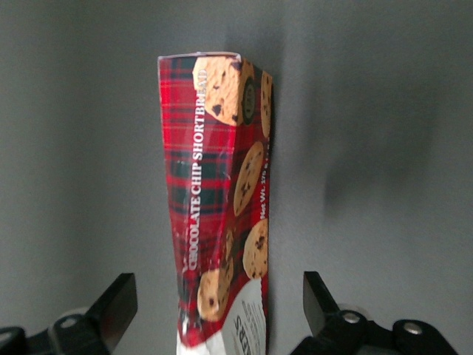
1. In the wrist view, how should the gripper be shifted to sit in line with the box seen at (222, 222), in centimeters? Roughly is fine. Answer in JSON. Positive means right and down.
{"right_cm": 0, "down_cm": -4}
